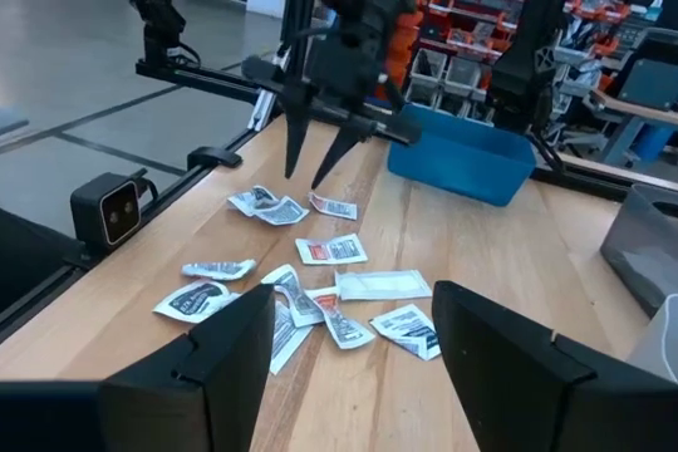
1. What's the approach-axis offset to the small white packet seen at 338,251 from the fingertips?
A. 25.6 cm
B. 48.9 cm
A
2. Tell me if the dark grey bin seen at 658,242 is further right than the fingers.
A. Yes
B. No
A
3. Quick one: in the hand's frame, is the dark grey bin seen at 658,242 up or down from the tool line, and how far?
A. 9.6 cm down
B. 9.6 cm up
A
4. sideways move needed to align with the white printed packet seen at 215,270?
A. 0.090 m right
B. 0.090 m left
B
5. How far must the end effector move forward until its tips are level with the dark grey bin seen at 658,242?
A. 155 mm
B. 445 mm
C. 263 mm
C
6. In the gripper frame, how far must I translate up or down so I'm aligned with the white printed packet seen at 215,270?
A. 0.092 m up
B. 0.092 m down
B
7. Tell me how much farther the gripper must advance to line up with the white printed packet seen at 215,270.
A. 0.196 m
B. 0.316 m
A
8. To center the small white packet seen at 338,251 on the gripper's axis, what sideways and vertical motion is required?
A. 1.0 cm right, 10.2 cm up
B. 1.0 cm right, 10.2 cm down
B
